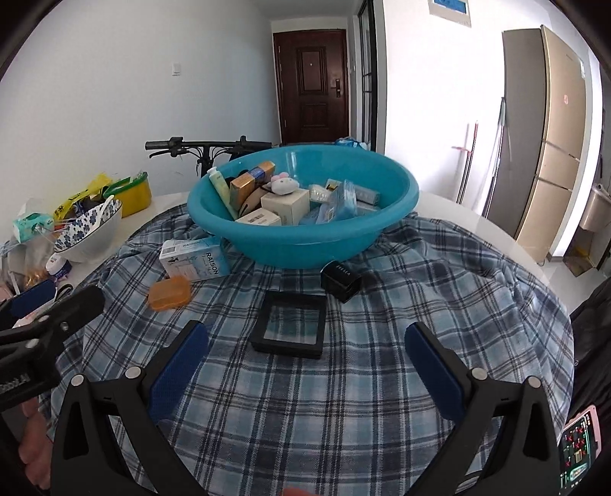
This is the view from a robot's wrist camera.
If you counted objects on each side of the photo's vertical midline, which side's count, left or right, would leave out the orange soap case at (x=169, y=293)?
right

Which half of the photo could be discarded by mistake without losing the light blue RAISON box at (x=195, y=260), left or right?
right

